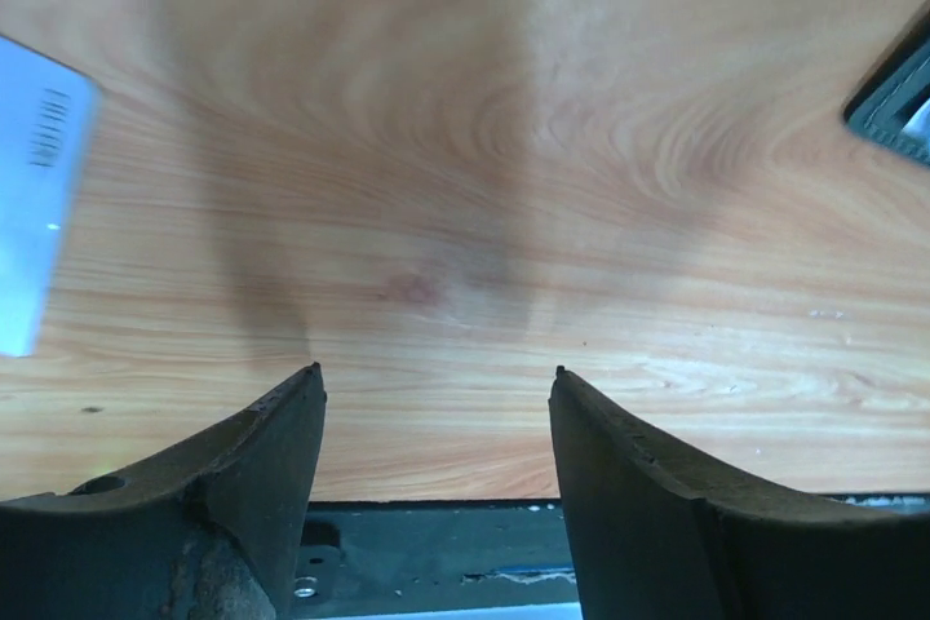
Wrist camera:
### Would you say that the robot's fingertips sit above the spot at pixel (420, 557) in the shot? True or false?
true

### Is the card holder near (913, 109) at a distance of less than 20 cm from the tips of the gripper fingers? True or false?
true

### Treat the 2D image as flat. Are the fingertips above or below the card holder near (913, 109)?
below

